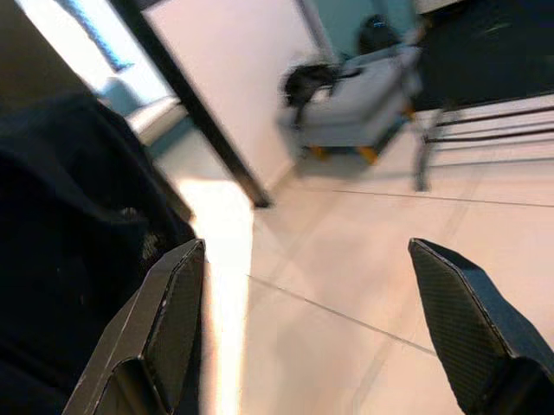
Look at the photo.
I'd like the distance from the camera to the surface at (471,302). Report lengths in millimetres. -> 77
distance the surface at (471,302) and the surface at (453,367)
Report lengths in millimetres. -> 18
Tell me how far into the scene the surface at (125,320) sits, measured from the camera. Report lengths in millimetres. -> 72
